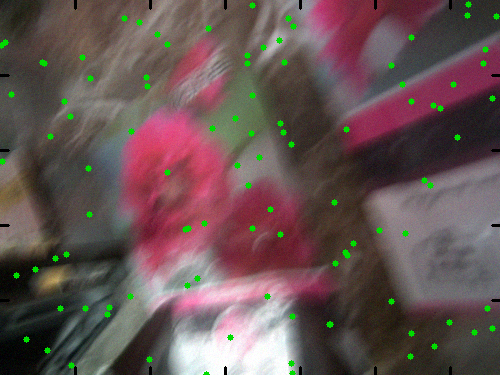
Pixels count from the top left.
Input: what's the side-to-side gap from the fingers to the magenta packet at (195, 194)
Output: Left: 1.9 cm.
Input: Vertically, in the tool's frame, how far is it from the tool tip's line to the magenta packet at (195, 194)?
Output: Up: 4.0 cm.
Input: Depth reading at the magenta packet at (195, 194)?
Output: 10.4 cm.
